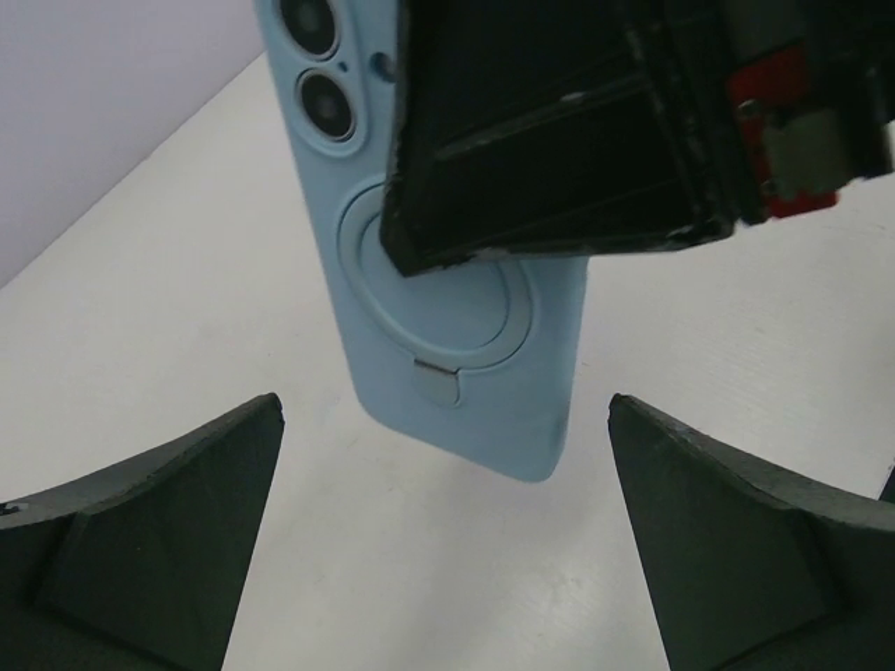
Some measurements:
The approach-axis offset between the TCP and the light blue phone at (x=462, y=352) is 7 millimeters.
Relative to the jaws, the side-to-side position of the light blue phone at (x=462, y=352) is 5 millimeters right.
